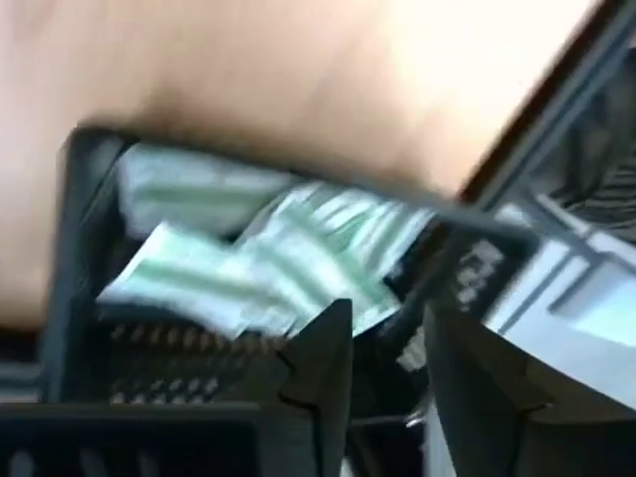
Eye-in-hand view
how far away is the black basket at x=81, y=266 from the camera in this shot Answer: 13.0 centimeters
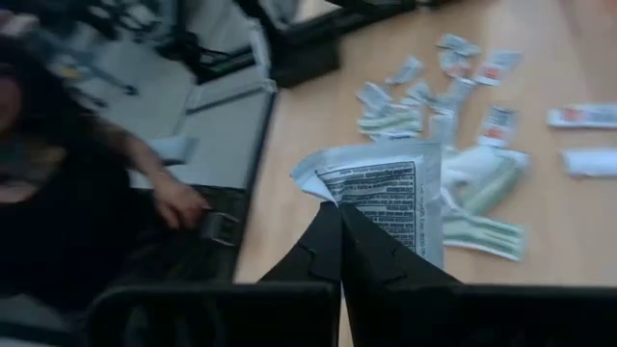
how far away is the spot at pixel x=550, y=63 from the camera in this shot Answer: 39.1 centimeters
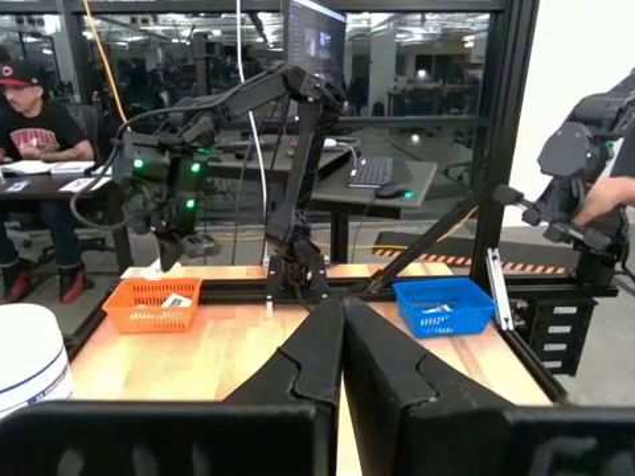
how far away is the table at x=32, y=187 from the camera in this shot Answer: 181.9 centimeters
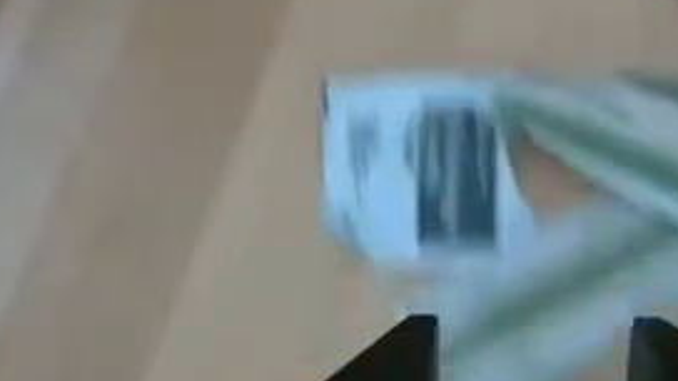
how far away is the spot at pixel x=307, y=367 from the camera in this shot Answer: 20.3 centimeters
